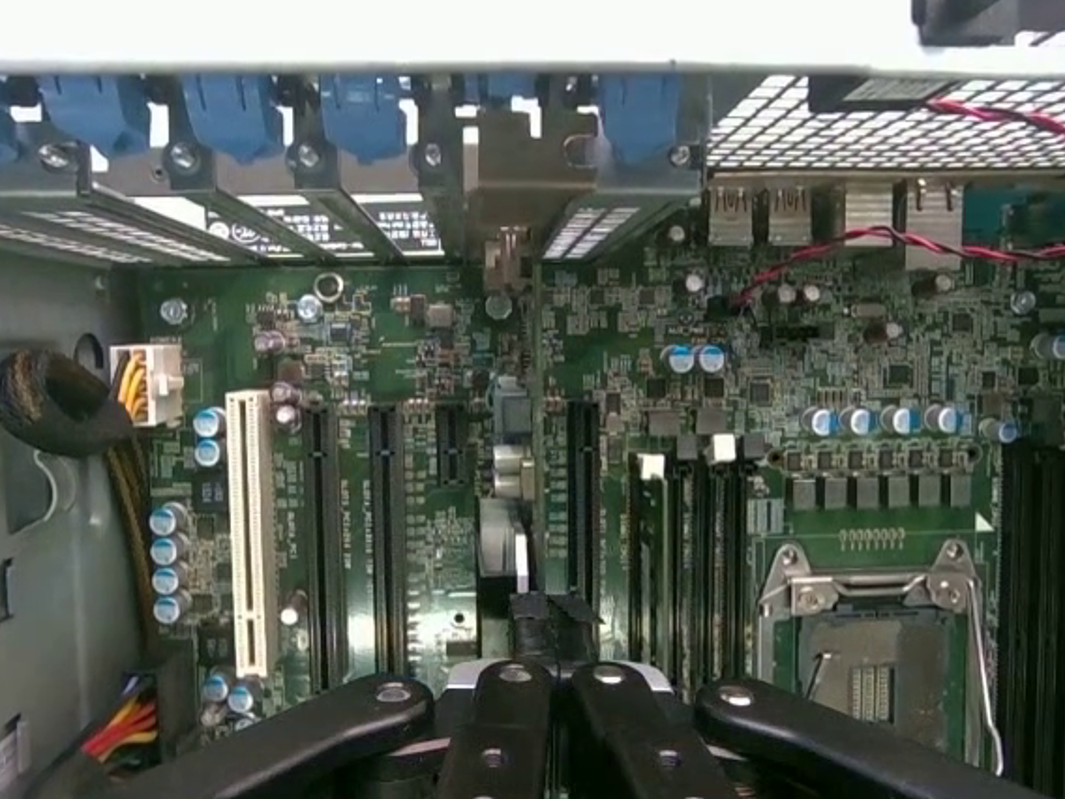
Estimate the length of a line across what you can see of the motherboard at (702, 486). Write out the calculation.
Real size ~ 27.6 cm
Edge pixels: (153, 467), (1011, 498)
Size in pixels = sqrt((1011 - 153)**2 + (498 - 467)**2) = 859 px
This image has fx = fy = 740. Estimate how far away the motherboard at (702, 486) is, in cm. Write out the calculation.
Distance = focal length * real size / size in pixels = 740 * 27.6 / 859 = 23.8 cm
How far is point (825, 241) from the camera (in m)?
0.22
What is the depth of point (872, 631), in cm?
24.0
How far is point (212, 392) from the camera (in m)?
0.23
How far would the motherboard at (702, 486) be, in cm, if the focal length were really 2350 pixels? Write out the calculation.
Distance = focal length * real size / size in pixels = 2350 * 27.6 / 859 = 75.5 cm
